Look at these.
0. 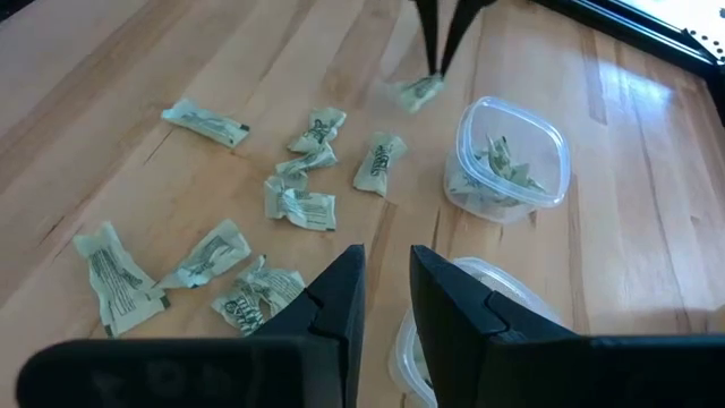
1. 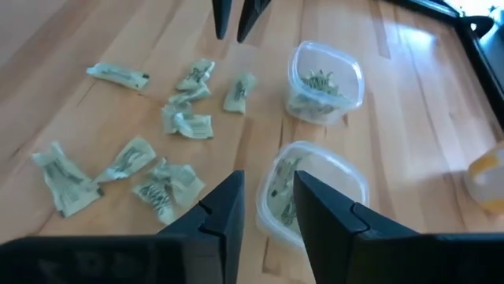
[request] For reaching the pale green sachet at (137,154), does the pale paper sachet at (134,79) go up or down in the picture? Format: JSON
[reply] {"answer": "down"}
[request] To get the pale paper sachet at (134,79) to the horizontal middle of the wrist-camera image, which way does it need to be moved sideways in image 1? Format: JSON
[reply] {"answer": "right"}
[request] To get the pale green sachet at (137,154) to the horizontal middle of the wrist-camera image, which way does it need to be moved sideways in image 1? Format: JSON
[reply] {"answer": "right"}
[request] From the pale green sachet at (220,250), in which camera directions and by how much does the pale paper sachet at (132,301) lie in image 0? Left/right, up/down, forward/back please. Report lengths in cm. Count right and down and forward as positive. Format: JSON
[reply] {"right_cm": -4.2, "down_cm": 2.6, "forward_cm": -2.0}
